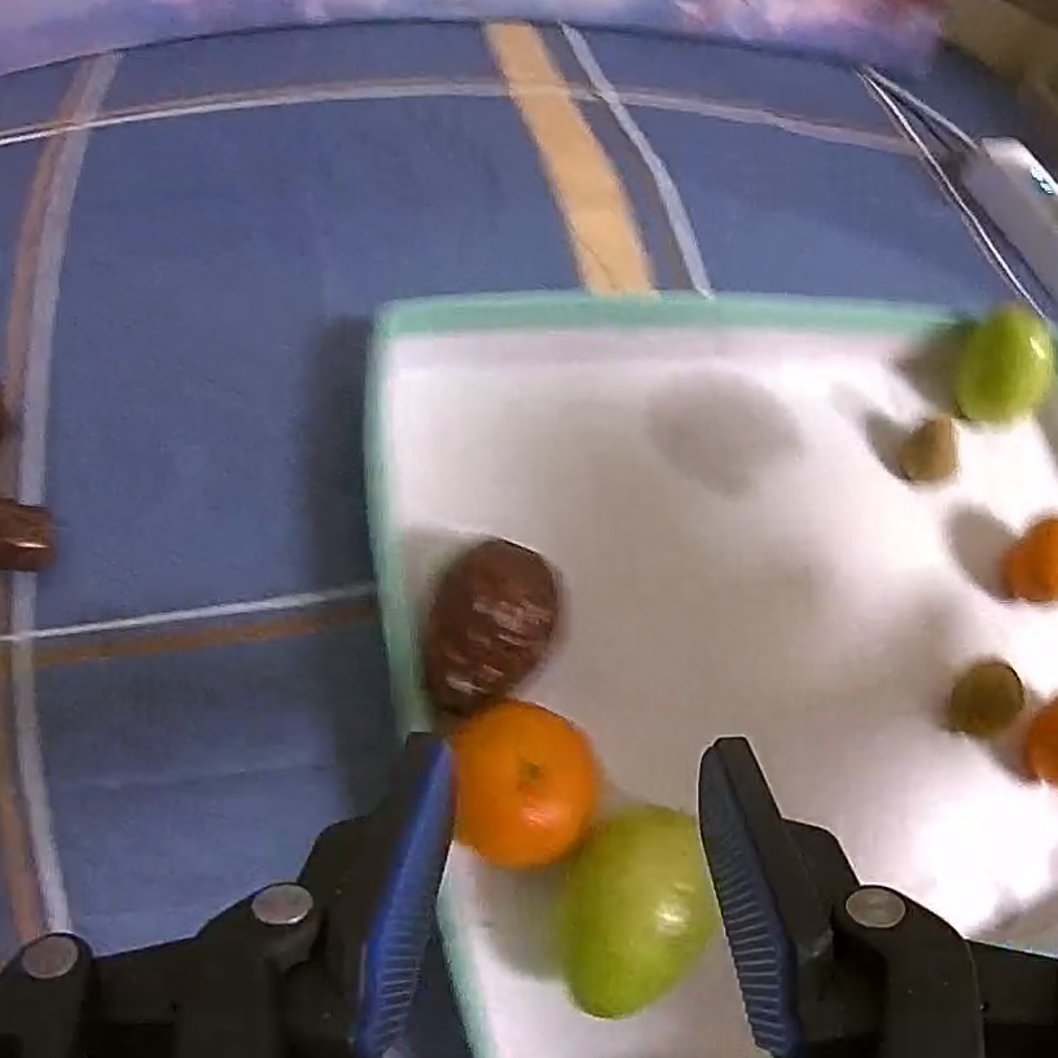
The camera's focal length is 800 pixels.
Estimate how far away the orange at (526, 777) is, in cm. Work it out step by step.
Actual size ~ 3.9 cm
Opposite edges: (522, 701), (533, 869)
Apparent size = sqrt((533 - 522)**2 + (869 - 701)**2) = 168 px
Distance from the camera = focal length * actual size / apparent size = 800 * 3.9 / 168 = 18.6 cm
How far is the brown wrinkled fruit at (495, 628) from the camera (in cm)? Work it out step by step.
Actual size ~ 3.3 cm
Opposite edges: (422, 625), (558, 632)
Apparent size = sqrt((558 - 422)**2 + (632 - 625)**2) = 136 px
Distance from the camera = focal length * actual size / apparent size = 800 * 3.3 / 136 = 19.4 cm
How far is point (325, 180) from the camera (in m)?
0.268
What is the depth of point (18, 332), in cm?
21.6
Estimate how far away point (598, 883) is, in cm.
16.5
